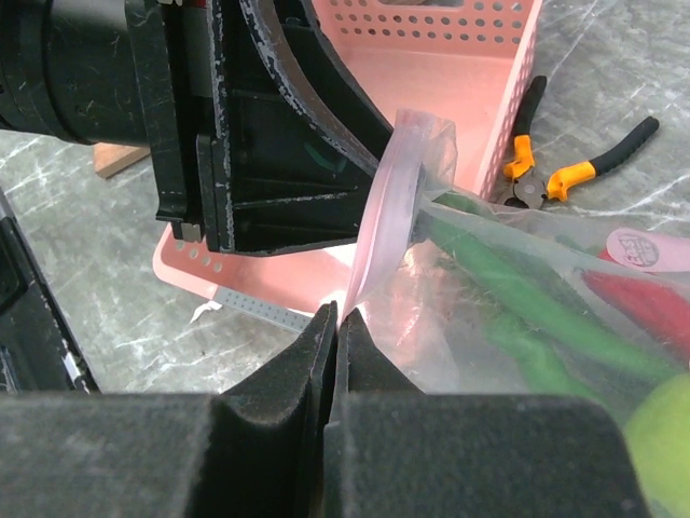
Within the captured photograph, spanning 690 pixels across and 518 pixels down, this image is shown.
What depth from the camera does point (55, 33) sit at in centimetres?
14.6

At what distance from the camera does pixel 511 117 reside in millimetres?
322

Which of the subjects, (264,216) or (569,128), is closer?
(264,216)

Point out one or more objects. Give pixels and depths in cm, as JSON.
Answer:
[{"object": "zip strip", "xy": [384, 216], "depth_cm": 16.0}]

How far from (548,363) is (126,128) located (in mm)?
189

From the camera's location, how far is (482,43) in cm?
39.2

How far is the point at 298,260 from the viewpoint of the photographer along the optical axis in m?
0.395

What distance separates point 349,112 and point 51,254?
0.449 metres

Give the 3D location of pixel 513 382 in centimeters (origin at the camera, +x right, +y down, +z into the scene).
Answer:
(7.3, 5.3, 20.0)

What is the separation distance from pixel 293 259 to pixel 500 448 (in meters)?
0.371

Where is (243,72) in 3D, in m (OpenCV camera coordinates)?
(-0.031, -0.056, 0.141)

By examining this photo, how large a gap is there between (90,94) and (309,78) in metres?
0.076

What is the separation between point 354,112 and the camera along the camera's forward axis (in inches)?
7.50

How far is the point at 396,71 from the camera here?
0.431m

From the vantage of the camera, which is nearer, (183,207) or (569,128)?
(183,207)

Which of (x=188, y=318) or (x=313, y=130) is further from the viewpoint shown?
(x=188, y=318)

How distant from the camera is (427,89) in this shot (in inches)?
16.24

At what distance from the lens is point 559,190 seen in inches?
13.01
